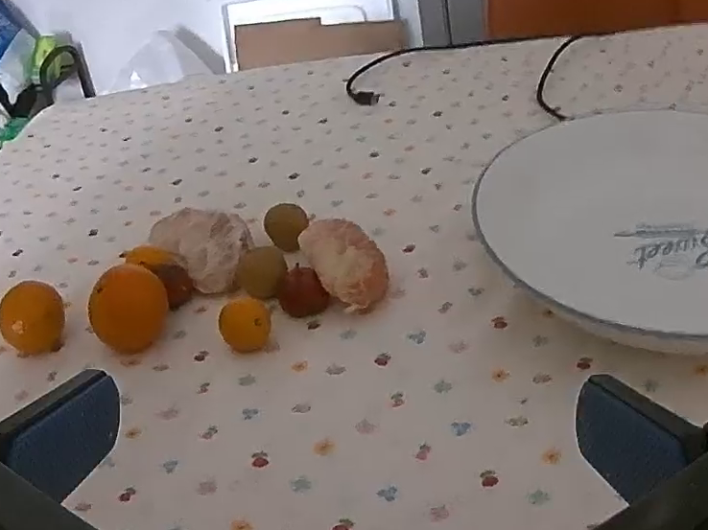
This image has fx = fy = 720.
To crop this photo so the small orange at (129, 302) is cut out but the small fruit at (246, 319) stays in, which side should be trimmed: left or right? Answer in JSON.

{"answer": "left"}

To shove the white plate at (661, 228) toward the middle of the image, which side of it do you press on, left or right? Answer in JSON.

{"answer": "right"}

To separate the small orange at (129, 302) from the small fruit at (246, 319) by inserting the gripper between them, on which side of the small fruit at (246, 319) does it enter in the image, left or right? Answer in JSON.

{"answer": "left"}

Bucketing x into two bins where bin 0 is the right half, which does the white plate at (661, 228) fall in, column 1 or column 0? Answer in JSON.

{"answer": "column 0"}

